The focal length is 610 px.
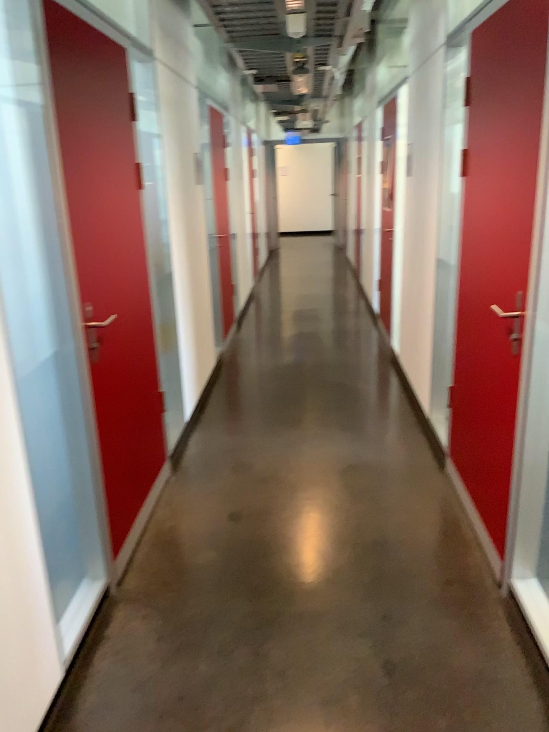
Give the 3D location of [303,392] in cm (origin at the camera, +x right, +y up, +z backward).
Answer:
(22, -25, -457)

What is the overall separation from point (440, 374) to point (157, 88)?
7.22 feet

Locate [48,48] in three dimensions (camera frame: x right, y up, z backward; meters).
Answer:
(-0.70, 0.96, -1.89)

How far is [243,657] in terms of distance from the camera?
6.77ft

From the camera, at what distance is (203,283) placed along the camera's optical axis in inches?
171

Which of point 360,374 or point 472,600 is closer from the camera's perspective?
point 472,600

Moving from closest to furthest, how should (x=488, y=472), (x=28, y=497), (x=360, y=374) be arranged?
(x=28, y=497)
(x=488, y=472)
(x=360, y=374)

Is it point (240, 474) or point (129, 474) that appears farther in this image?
point (240, 474)

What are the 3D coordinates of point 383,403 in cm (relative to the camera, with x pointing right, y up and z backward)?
(77, -32, -427)

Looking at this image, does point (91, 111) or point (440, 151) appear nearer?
point (91, 111)

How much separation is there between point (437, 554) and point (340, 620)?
585mm

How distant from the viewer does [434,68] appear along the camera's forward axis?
138 inches

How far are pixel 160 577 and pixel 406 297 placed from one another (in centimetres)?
283

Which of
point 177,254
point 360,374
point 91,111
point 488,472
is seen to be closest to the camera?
point 91,111

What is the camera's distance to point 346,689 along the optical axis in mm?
1922

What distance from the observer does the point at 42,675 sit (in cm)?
172

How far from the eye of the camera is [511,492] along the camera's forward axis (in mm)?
2293

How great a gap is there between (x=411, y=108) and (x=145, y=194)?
219 cm

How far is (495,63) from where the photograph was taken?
2266mm

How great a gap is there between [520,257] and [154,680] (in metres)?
1.92

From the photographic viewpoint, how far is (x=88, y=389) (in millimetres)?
2148

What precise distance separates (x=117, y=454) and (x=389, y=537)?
124 cm

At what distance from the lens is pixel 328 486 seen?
10.5 ft
